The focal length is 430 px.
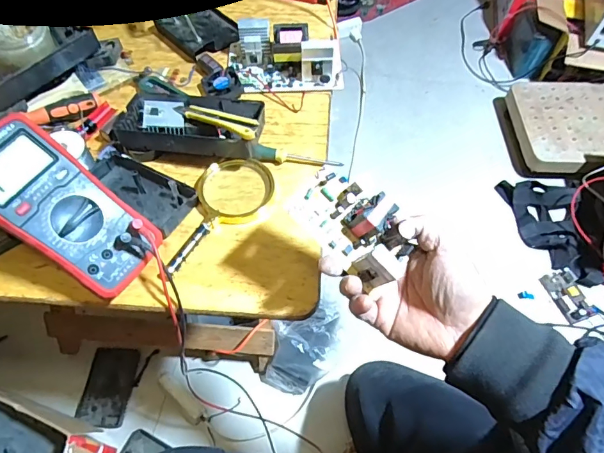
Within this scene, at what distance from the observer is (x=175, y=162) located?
1.765 feet

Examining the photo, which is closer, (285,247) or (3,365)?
(285,247)

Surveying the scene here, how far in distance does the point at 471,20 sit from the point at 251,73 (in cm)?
125.7

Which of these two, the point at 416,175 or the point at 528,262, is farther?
the point at 416,175

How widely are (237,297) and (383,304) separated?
0.15 m

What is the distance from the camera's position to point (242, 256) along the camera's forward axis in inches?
18.35

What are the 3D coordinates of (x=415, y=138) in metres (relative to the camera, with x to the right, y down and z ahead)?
(0.339, -0.262, 1.275)

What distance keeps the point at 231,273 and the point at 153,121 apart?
21.0 cm

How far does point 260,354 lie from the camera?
87.4 centimetres

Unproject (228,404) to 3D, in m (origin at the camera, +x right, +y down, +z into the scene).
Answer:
(-0.154, 0.370, 0.889)

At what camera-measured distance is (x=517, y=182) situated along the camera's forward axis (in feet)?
3.80

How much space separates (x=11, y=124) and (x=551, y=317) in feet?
3.52

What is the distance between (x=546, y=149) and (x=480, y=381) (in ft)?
3.22

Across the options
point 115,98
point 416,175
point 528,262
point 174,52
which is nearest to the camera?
point 115,98

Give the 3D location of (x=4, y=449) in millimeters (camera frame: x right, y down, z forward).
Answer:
(-510, 383, 734)

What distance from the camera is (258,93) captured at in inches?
23.28

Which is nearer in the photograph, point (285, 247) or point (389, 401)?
point (285, 247)

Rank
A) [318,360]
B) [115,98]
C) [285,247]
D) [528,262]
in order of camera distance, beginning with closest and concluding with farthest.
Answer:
[285,247]
[115,98]
[318,360]
[528,262]

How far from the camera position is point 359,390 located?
28.19 inches

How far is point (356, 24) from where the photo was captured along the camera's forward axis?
147.2 cm

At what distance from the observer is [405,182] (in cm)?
121.7

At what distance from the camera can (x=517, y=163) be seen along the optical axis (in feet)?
3.92

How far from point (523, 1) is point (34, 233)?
1486 millimetres
